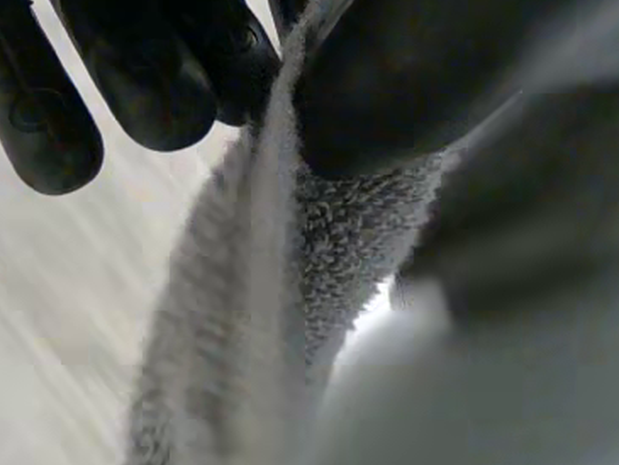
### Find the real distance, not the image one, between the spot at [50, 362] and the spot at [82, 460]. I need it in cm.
9.1 cm.

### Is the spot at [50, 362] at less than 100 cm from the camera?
Yes.

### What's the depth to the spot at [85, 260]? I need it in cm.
61.8 cm.

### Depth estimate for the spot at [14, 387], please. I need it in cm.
56.0 cm.

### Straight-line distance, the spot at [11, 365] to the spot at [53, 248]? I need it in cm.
10.9 cm.

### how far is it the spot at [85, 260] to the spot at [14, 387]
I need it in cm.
12.8 cm.

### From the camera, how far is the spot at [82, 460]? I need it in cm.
58.6 cm.

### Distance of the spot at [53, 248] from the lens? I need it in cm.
60.1 cm.

